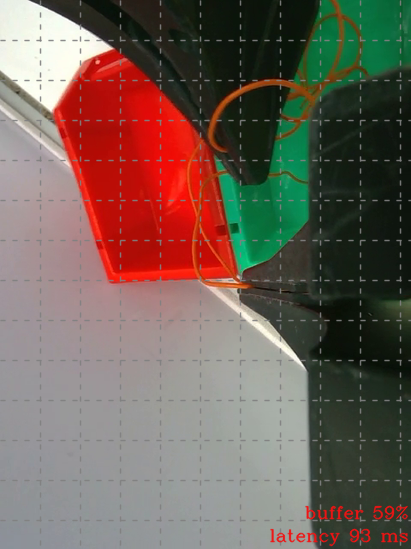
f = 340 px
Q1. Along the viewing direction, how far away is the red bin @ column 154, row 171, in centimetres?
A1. 31.0

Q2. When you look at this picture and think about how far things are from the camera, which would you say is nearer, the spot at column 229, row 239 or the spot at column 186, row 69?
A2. spot at column 186, row 69

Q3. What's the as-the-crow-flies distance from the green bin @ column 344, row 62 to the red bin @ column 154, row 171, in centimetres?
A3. 17.3

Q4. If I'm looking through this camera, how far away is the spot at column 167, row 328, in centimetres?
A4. 27.8

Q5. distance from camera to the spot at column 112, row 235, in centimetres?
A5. 27.9

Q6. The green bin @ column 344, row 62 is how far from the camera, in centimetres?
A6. 22.0

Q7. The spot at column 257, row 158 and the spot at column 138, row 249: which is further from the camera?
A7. spot at column 138, row 249

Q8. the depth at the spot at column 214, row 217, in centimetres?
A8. 22.2

